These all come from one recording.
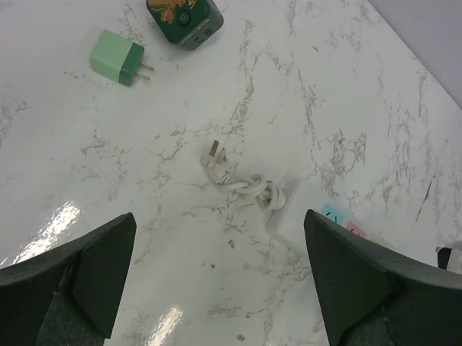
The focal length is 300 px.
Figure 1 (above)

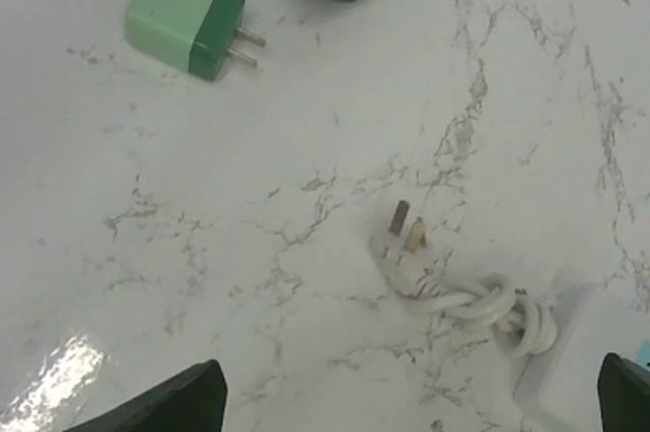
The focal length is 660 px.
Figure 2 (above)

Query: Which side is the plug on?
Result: left
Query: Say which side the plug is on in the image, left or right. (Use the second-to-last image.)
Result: left
